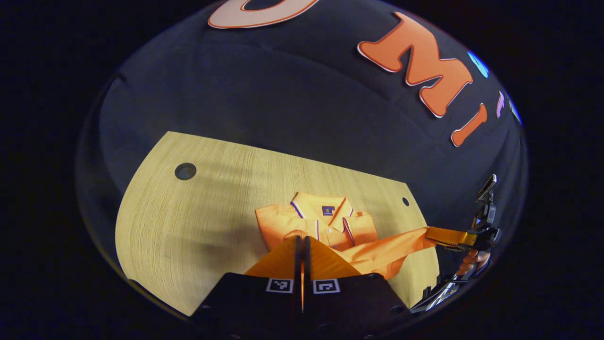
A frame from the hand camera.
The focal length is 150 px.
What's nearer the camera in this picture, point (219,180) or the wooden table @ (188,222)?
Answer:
the wooden table @ (188,222)
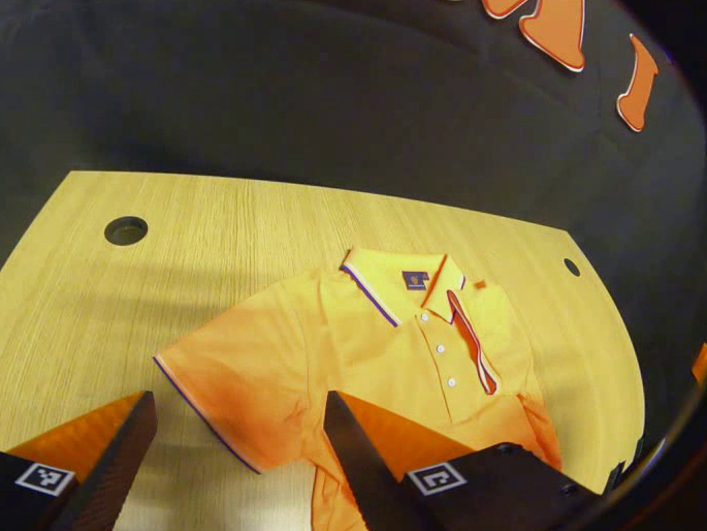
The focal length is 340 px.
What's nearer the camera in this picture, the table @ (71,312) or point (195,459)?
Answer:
point (195,459)
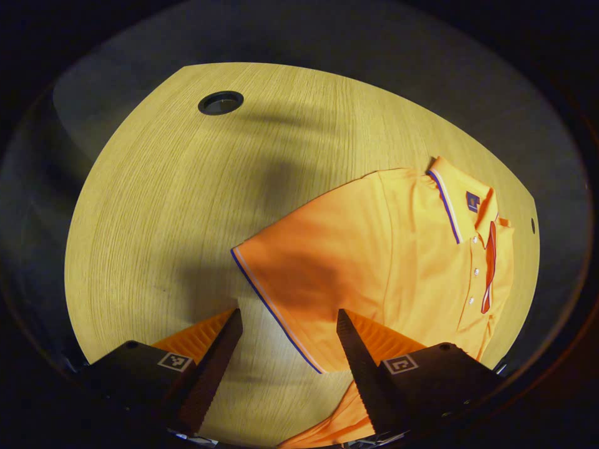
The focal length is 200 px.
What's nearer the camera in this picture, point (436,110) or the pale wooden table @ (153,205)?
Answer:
the pale wooden table @ (153,205)
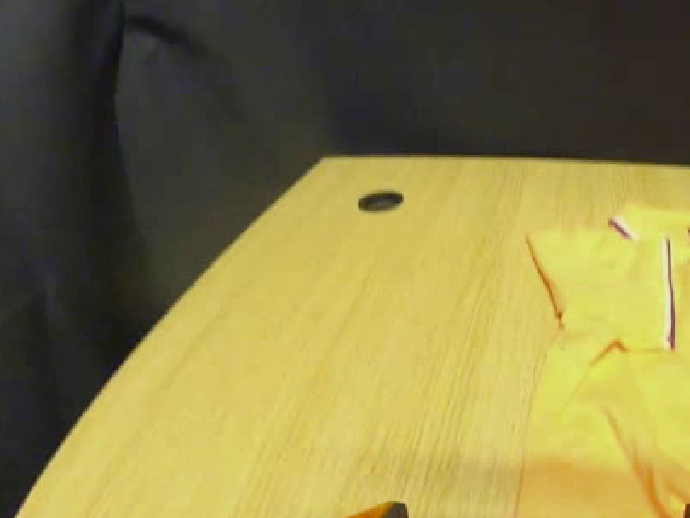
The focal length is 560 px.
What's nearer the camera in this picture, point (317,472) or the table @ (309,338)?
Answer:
point (317,472)
